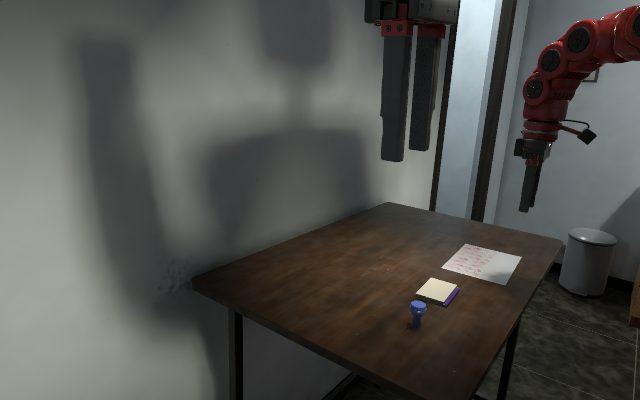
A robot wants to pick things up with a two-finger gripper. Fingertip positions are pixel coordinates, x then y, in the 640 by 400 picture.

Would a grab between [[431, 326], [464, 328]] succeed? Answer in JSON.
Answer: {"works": false, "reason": "misses"}

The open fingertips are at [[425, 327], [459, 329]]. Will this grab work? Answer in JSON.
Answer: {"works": false, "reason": "finger_hits_object"}

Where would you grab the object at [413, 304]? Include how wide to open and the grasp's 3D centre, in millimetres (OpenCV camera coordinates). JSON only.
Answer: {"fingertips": [[403, 316], [430, 321]], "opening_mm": 49, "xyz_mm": [176, 217, 763]}

